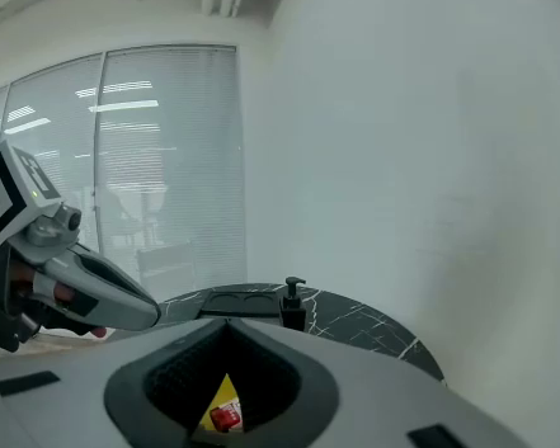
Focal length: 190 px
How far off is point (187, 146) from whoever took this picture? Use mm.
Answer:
1171
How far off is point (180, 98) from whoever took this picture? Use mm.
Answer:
1115
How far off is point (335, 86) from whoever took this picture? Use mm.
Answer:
767
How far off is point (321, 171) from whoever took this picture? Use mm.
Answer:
925
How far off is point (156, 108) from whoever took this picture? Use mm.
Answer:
1054
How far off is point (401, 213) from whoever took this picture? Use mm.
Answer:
572
